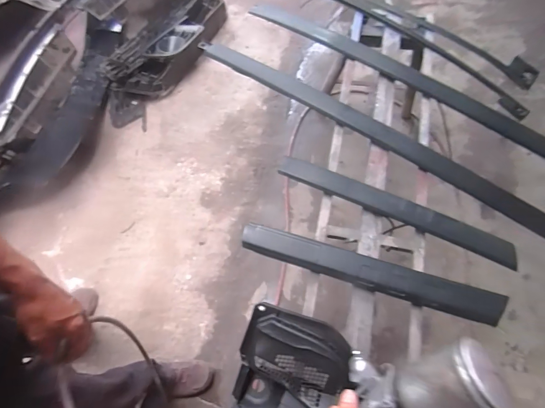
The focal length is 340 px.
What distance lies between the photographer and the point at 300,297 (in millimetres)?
1237

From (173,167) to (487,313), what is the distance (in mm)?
1199

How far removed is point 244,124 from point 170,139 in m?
0.34

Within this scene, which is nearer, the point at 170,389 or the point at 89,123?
the point at 170,389

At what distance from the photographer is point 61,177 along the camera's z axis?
1420 millimetres

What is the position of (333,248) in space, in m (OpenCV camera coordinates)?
(0.144, 0.105, 0.794)

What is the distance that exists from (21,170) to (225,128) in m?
0.85

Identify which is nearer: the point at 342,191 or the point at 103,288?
the point at 342,191

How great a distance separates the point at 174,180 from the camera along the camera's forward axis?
4.632 ft

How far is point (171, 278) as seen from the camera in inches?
49.10

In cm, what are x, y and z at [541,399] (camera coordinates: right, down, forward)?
(84.6, 61.6, 105.6)

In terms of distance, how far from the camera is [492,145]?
4.635ft

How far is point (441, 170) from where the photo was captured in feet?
2.84

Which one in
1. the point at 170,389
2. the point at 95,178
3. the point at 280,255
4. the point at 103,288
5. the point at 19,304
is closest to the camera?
the point at 19,304

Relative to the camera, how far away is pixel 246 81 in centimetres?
161.0

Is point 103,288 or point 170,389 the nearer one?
point 170,389

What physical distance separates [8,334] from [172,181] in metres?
0.94

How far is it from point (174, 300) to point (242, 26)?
1420mm

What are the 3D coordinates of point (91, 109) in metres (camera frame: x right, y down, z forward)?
(-0.778, -0.406, 1.440)

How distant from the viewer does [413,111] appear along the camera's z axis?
5.025 feet

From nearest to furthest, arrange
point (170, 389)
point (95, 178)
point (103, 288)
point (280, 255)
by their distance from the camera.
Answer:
point (280, 255)
point (170, 389)
point (103, 288)
point (95, 178)

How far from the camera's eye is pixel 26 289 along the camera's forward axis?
1.440 feet

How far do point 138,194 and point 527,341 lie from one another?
5.011 feet
